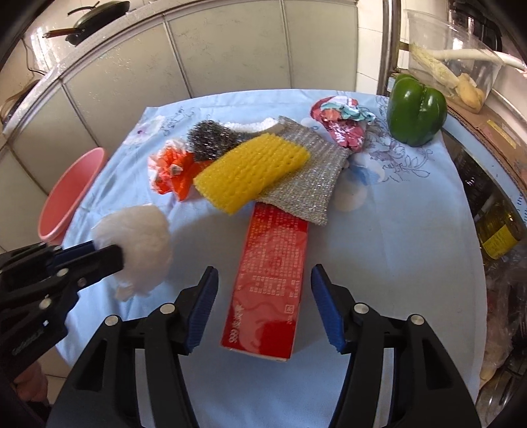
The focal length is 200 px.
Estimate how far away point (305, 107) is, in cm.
24.9
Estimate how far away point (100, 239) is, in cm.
10.0
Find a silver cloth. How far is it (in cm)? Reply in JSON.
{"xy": [304, 192], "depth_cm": 13.8}
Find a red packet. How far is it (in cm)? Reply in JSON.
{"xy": [260, 326], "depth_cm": 10.1}
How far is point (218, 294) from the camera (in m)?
0.136
